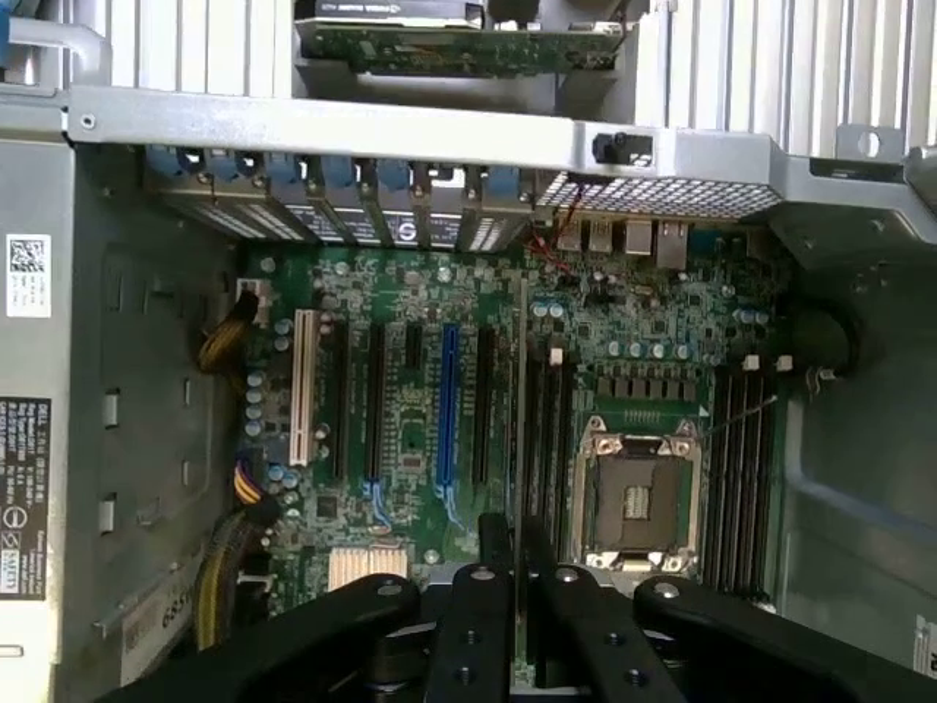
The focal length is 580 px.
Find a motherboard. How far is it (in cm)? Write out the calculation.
Location: (431, 388)
Edges: (242, 428), (716, 397)
Apparent size = √((716 − 242)² + (428 − 397)²) = 475 px
Real size ≈ 27.8 cm
Depth = focal length × real size / apparent size = 580 × 27.8 / 475 = 33.9 cm
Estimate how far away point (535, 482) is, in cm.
33.9
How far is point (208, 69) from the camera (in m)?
0.342
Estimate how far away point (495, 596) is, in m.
0.100
